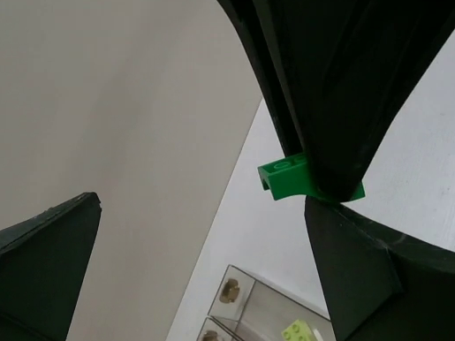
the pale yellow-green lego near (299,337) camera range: 0.428 m
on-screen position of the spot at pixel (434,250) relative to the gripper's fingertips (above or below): below
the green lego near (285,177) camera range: 0.118 m
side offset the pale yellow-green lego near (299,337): 0.115 m right
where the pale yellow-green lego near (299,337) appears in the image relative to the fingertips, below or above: below
